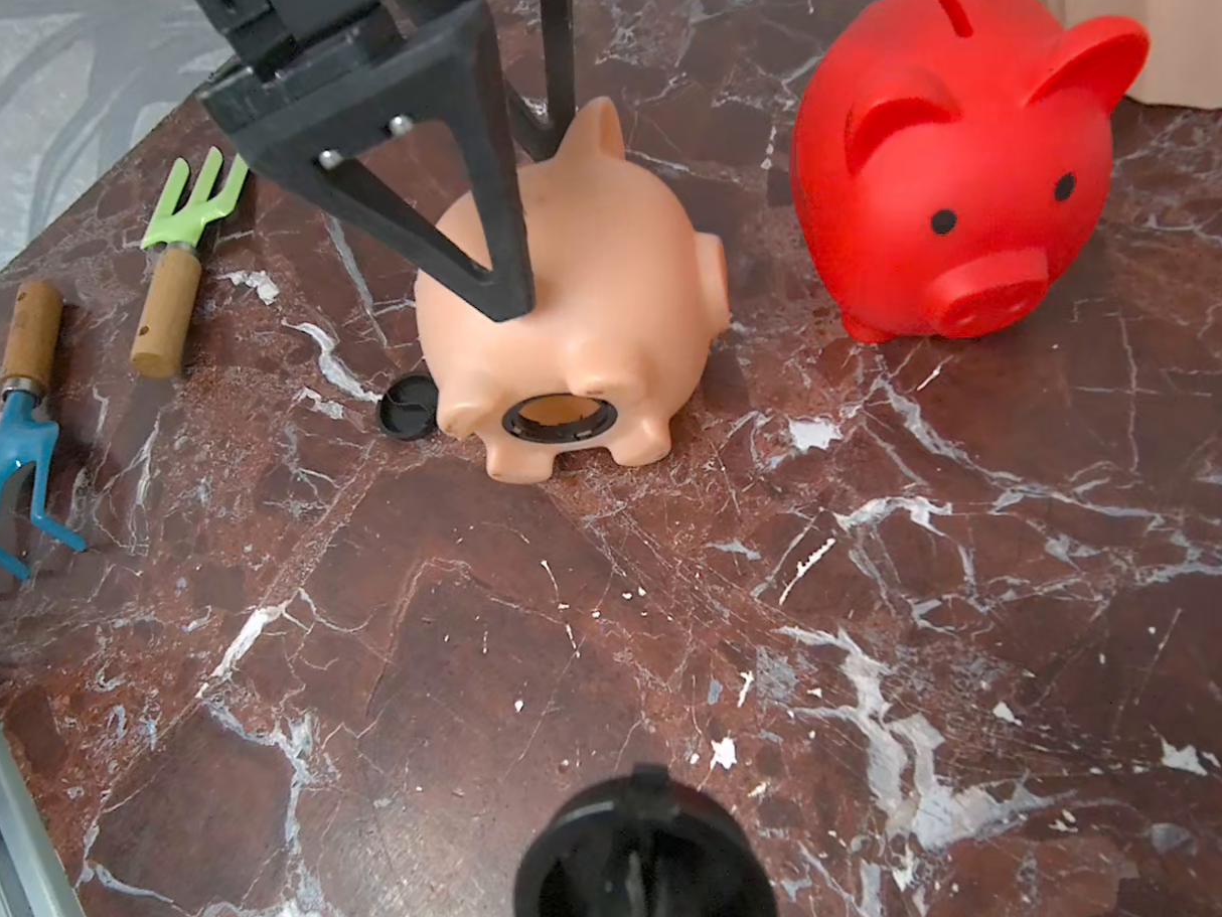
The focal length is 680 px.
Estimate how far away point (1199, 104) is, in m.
0.292
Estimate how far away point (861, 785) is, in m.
0.231
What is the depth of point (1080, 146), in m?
0.207
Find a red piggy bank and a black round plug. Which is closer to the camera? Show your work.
Red piggy bank: pixel (958, 169), depth ≈ 20.7 cm
Black round plug: pixel (552, 904), depth ≈ 9.5 cm
Compare the depths: 9.5 < 20.7
Closer to the camera: black round plug
